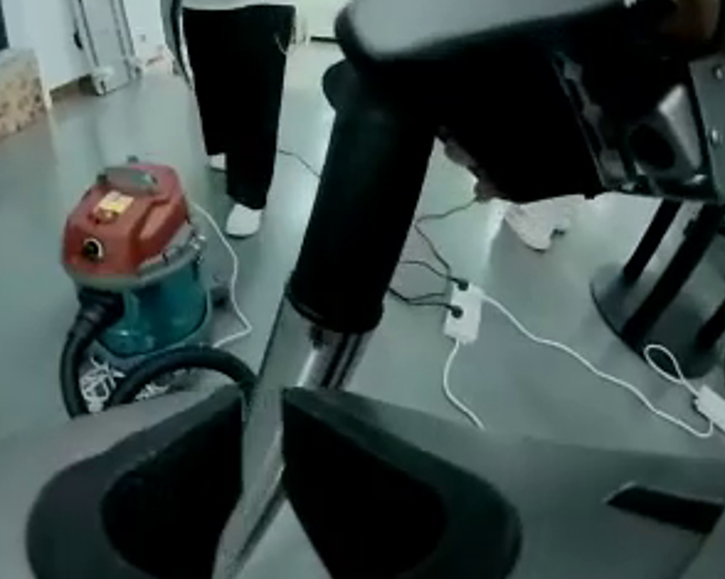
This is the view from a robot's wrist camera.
Prompt: How far is the point at 30,210 beyond the point at 139,353 as seen from the camera? Measure in meters. Answer in JSON.
Response: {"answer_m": 0.4}

Prompt: Judging by depth only, is the point at 208,168 nearer to the viewer than the point at 565,402? Answer in JSON.
Response: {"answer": false}

Prompt: I want to know how far the point at 139,353 is from the point at 75,151. Measure in meters. Answer in JSON.
Response: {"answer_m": 1.6}

Prompt: How much distance separates the camera from the point at 75,151? Measure in meters. Answer in JSON.
Response: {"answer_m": 1.6}

Prompt: Depth reading at the point at 598,287? Measure in meters. Answer in JSON.
Response: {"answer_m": 1.4}

